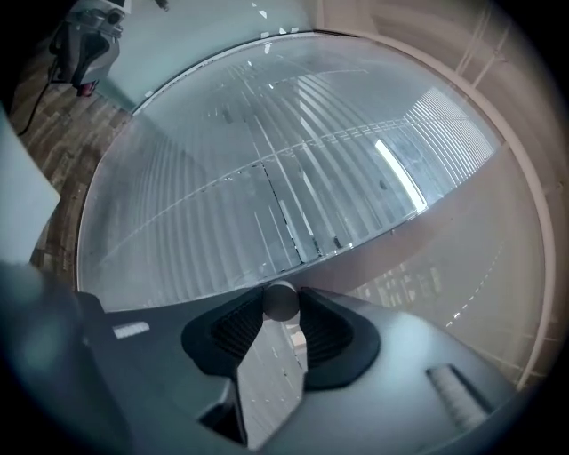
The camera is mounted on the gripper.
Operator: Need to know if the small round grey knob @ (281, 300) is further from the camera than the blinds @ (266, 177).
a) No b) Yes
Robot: a)
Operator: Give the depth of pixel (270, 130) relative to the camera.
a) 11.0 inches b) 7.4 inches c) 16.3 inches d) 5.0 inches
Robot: b)
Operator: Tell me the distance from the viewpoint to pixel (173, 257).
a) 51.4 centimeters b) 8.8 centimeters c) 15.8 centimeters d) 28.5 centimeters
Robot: c)
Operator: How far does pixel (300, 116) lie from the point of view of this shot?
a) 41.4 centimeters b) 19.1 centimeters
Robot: b)
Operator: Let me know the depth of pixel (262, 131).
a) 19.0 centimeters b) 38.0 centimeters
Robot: a)
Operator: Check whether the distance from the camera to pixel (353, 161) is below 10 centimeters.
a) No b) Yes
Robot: a)
